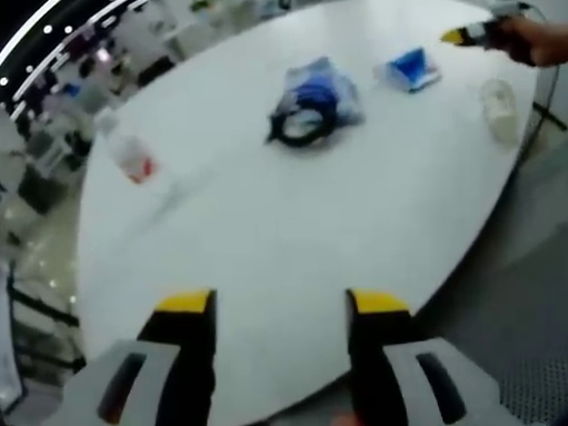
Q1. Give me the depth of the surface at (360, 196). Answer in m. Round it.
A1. ~0.26 m.

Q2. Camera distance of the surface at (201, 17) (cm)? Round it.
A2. ~205 cm.

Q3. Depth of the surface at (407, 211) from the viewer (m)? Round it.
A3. ~0.24 m.

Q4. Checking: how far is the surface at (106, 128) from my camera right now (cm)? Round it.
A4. ~22 cm.

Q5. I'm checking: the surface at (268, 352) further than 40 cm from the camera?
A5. Nope.

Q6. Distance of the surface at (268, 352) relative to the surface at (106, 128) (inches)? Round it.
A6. ~13 in.

